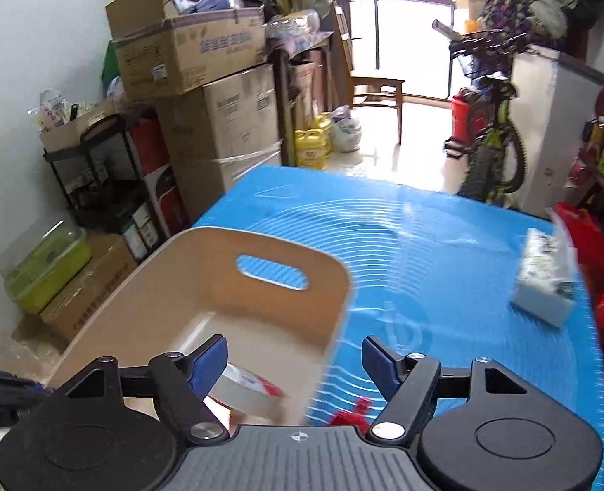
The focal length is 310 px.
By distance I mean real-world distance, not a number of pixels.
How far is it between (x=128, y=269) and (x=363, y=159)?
134.5 centimetres

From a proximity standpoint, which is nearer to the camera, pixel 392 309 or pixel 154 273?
pixel 154 273

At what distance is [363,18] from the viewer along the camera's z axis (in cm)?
227.4

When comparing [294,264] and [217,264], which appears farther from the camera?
[217,264]

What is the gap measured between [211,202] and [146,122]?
395 mm

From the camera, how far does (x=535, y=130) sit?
1081 mm

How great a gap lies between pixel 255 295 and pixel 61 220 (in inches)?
31.93

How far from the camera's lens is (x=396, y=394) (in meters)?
0.07

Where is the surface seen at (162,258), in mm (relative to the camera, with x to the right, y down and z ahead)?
(-145, 11, 296)

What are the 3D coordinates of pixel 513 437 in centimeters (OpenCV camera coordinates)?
(4.5, 3.9, 4.4)

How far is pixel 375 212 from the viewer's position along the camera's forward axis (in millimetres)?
516

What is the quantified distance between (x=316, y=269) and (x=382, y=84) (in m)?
1.78

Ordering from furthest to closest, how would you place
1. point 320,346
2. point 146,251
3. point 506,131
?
point 146,251, point 506,131, point 320,346

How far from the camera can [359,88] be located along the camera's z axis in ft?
7.48

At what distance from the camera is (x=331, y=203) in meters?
0.55

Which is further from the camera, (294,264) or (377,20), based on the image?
(377,20)

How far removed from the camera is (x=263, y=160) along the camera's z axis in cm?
119.1

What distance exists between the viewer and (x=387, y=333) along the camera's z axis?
33.7 cm

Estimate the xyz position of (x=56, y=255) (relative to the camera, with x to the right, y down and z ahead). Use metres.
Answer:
(-0.755, 0.012, 0.728)

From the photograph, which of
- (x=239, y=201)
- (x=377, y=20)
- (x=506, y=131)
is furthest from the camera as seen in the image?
(x=377, y=20)

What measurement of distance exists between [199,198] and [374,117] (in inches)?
66.42

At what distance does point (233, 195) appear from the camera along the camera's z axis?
59.4cm

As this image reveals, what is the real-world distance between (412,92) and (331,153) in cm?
170.1
